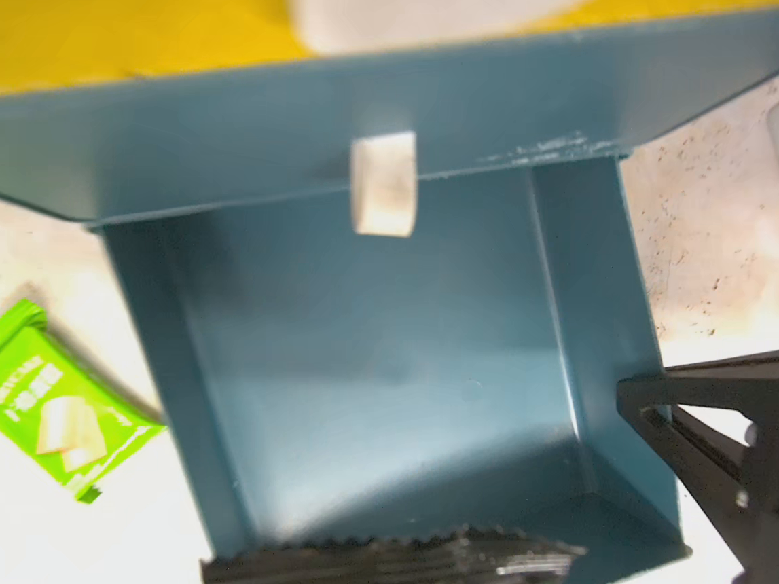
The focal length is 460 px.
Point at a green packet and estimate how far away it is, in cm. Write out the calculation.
Location: (78, 428)
Edges: (14, 442), (84, 369)
Apparent size = √((84 − 14)² + (442 − 369)²) = 101 px
Physical size ≈ 4.3 cm
Distance = focal length × physical size / apparent size = 460 × 4.3 / 101 = 19.6 cm
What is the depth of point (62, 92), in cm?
6.1
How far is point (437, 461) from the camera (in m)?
0.22
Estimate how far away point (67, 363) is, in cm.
20.5
